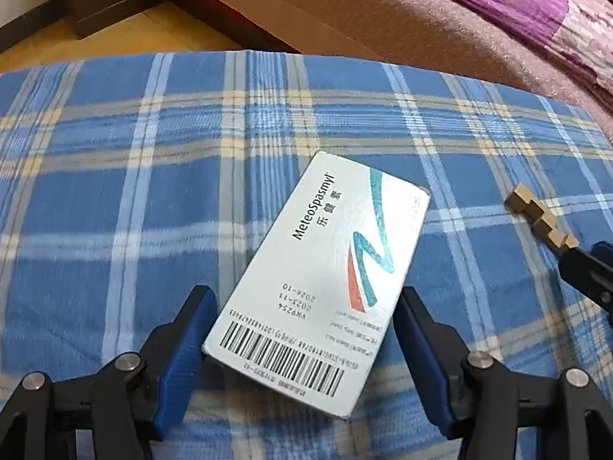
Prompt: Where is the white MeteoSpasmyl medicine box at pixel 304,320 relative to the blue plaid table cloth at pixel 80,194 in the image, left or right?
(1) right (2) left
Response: 1

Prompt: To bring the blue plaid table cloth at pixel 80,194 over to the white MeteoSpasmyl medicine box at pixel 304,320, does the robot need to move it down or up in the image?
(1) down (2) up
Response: 1

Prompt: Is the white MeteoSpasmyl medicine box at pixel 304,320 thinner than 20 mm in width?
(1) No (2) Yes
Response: 1

